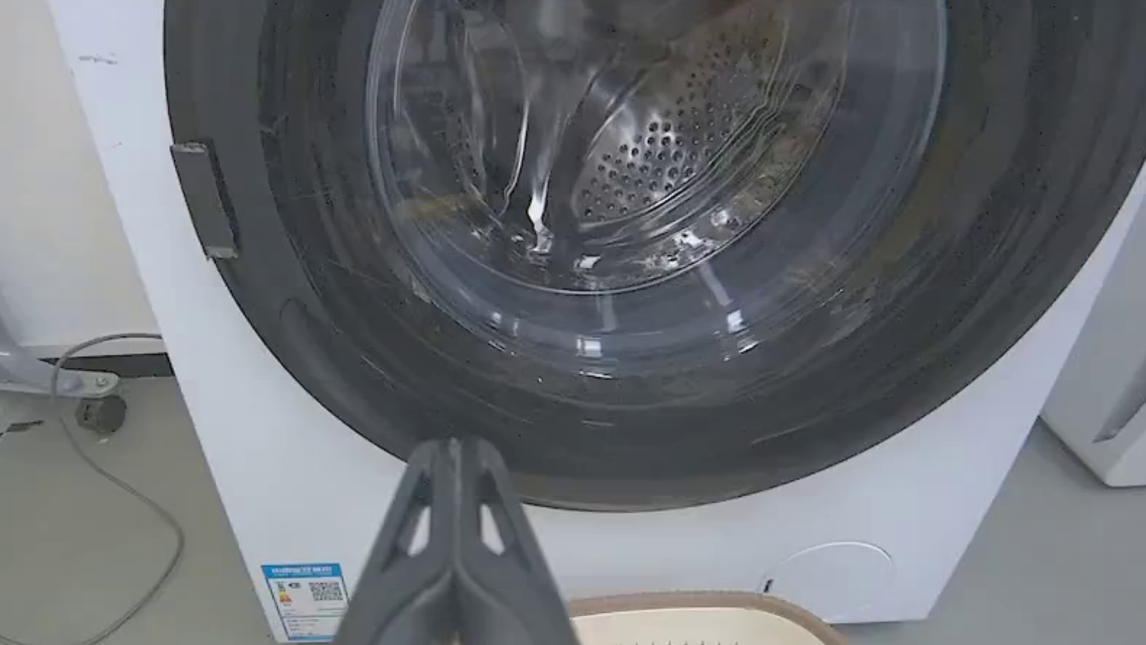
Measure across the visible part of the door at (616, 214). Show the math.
Physical span ≈ 48.1 cm
Opposite edges: (193, 214), (1114, 214)
Apparent span = 1114 - 193 = 921 px
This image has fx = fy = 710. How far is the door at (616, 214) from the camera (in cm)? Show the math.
Distance from the camera = focal length * physical span / apparent span = 710 * 48.1 / 921 = 37.1 cm
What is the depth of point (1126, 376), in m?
0.73
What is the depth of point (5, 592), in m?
0.80
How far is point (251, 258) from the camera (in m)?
0.40
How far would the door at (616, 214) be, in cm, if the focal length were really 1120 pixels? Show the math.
Distance from the camera = focal length * physical span / apparent span = 1120 * 48.1 / 921 = 58.5 cm
